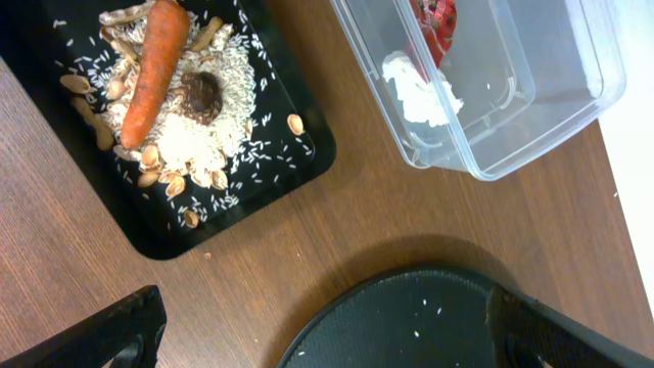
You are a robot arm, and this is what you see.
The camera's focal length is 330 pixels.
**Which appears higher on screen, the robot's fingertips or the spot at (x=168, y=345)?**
the robot's fingertips

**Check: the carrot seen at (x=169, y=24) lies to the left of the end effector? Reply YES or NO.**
YES

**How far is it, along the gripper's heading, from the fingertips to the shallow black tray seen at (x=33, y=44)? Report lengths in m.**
0.211 metres

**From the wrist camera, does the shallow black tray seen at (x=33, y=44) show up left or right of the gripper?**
left

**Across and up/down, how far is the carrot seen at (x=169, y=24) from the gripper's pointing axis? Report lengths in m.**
0.125 metres to the left, 0.072 metres up

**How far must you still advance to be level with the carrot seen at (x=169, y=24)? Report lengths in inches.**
8.5 inches

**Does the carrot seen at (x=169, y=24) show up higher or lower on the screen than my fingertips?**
higher

